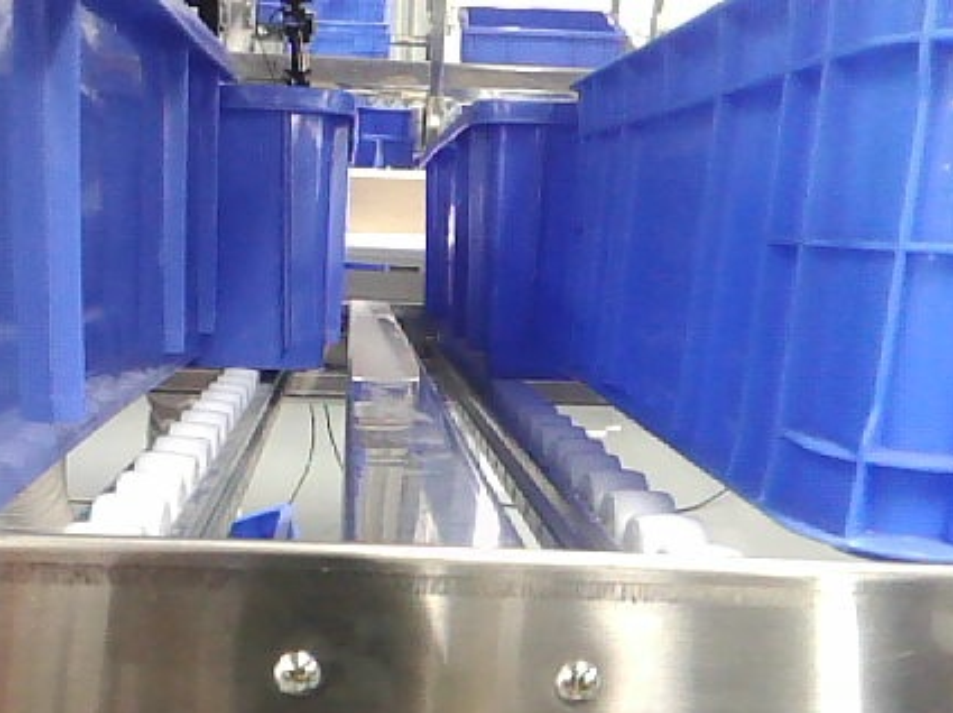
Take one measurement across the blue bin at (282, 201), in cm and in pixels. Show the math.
True span ≈ 18.0 cm
Edge pixels: (269, 367), (291, 88)
Span in the image = √((291 - 269)² + (367 - 88)²) = 280 px
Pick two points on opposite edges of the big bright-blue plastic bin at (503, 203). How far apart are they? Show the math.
True span ≈ 16.8 cm
Edge pixels: (503, 102), (503, 377)
Span in the image = 377 - 102 = 275 px
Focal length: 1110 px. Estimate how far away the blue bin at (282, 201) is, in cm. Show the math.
Distance from the camera = focal length × true span / span in the image = 1110 × 18.0 / 280 = 71.4 cm
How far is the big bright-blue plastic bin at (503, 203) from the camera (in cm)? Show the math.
Distance from the camera = focal length × true span / span in the image = 1110 × 16.8 / 275 = 67.8 cm
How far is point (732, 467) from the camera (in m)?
0.358
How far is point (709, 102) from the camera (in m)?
0.397
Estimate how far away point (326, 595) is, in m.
0.229
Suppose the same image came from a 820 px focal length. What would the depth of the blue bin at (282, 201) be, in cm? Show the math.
Distance from the camera = focal length × true span / span in the image = 820 × 18.0 / 280 = 52.7 cm
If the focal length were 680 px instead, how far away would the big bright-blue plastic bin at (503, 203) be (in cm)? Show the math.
Distance from the camera = focal length × true span / span in the image = 680 × 16.8 / 275 = 41.5 cm
